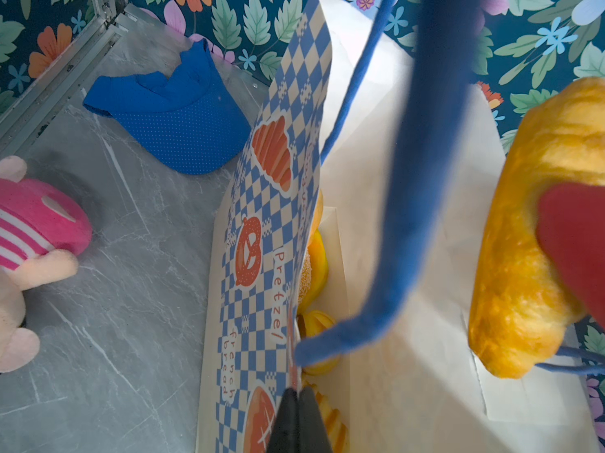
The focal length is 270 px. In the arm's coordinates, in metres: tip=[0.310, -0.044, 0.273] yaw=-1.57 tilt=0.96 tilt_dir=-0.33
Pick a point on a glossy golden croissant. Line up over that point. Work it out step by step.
Glossy golden croissant: at (565, 146)
Spot straight below the gripper: (227, 389)
Error right in the picture ≈ 0.097 m
Error up in the picture ≈ 0.092 m
Picture right, in the arm's axes = (cos(yaw), sin(yaw)) = (cos(-1.57), sin(-1.57)) = (0.001, -1.000)
Picture up, in the arm's axes = (-sin(yaw), cos(yaw)) = (1.000, 0.001)
Move = error right * picture right + error up * picture up = 0.097 * (0.001, -1.000) + 0.092 * (1.000, 0.001) = (0.092, -0.097) m
New position = tip + move = (0.310, -0.044) + (0.092, -0.097) = (0.402, -0.141) m
Distance to move = sqrt(0.092^2 + (-0.097)^2) = 0.134 m
Lined up already (within 0.02 m)? 0.134 >= 0.02, so no
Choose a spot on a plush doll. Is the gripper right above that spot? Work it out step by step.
Plush doll: at (4, 245)
Spot straight below the gripper: (227, 389)
Error right in the picture ≈ -0.179 m
Error up in the picture ≈ 0.102 m
Picture right, in the arm's axes = (cos(yaw), sin(yaw)) = (cos(-1.57), sin(-1.57)) = (0.001, -1.000)
Picture up, in the arm's axes = (-sin(yaw), cos(yaw)) = (1.000, 0.001)
Move = error right * picture right + error up * picture up = -0.179 * (0.001, -1.000) + 0.102 * (1.000, 0.001) = (0.102, 0.179) m
New position = tip + move = (0.310, -0.044) + (0.102, 0.179) = (0.412, 0.135) m
Distance to move = sqrt(0.102^2 + 0.179^2) = 0.206 m
Lined up (within 0.02 m)? 0.206 >= 0.02, so no
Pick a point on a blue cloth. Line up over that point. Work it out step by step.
Blue cloth: at (181, 114)
Spot straight below the gripper: (227, 389)
Error right in the picture ≈ -0.076 m
Error up in the picture ≈ 0.312 m
Picture right, in the arm's axes = (cos(yaw), sin(yaw)) = (cos(-1.57), sin(-1.57)) = (0.001, -1.000)
Picture up, in the arm's axes = (-sin(yaw), cos(yaw)) = (1.000, 0.001)
Move = error right * picture right + error up * picture up = -0.076 * (0.001, -1.000) + 0.312 * (1.000, 0.001) = (0.312, 0.076) m
New position = tip + move = (0.310, -0.044) + (0.312, 0.076) = (0.622, 0.032) m
Distance to move = sqrt(0.312^2 + 0.076^2) = 0.321 m
Lined up already (within 0.02 m)? 0.321 >= 0.02, so no
